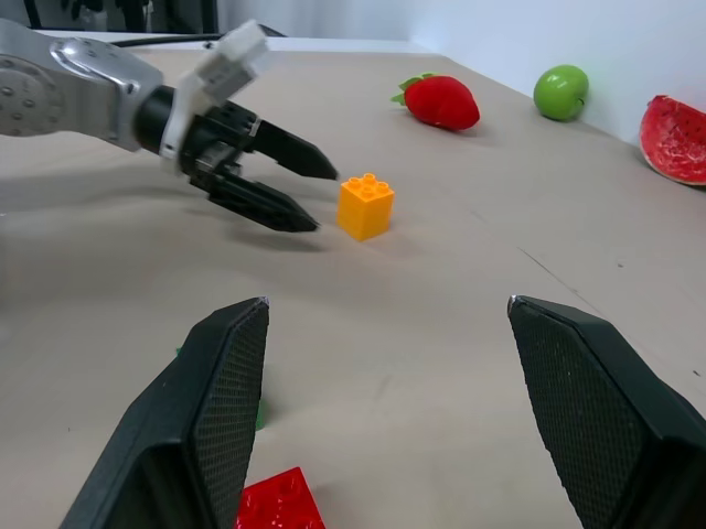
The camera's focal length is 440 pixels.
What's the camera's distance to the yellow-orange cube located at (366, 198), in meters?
0.334
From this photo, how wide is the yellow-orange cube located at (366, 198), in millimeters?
43
